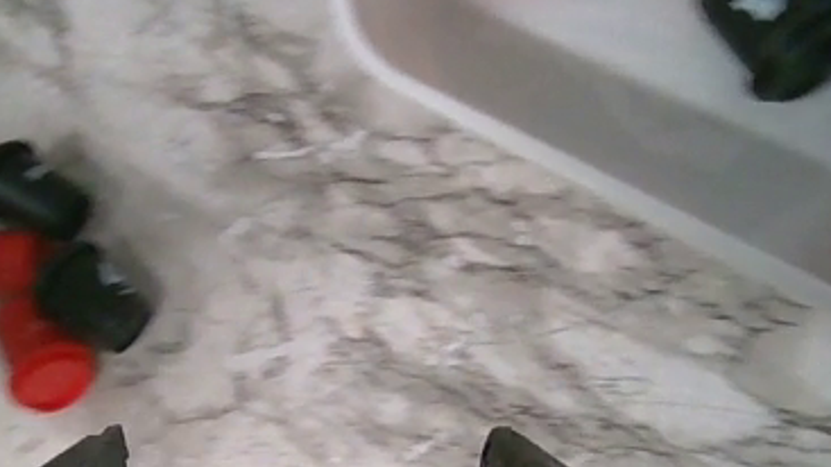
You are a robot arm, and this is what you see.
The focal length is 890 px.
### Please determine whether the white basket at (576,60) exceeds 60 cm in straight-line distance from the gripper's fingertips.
No.

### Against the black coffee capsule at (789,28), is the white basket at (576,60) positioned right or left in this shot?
left

